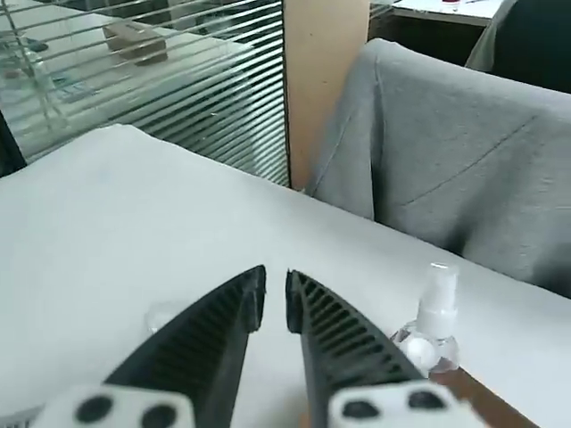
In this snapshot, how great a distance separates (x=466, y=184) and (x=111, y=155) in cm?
55.7

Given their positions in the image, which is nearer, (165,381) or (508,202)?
(165,381)

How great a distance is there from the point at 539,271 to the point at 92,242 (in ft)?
1.793

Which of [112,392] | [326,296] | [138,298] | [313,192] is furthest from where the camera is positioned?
[313,192]

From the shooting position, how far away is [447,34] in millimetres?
1834

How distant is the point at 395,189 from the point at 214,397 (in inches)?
18.94

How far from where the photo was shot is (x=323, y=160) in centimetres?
58.7

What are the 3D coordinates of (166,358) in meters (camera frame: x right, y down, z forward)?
(-0.028, 0.032, 0.090)

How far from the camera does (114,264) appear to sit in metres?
0.479

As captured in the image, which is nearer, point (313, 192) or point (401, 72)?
point (401, 72)

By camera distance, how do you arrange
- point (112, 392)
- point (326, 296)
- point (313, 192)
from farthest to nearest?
point (313, 192), point (326, 296), point (112, 392)

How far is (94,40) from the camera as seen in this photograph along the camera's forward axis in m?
0.732

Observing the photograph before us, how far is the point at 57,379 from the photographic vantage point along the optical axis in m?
0.362

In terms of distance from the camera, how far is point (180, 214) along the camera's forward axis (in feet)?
1.819

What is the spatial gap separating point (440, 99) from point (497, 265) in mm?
218

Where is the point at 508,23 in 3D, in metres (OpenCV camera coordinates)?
(0.351, -0.313, 0.662)

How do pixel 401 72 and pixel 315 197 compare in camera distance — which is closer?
pixel 401 72

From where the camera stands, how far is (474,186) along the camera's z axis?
0.457 meters

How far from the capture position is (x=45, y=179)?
0.623m

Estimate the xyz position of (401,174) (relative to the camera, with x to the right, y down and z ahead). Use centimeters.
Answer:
(13.7, -5.1, 51.4)

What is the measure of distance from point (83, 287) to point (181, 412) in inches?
17.24

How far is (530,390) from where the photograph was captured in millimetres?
374

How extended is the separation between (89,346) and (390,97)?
0.411 meters
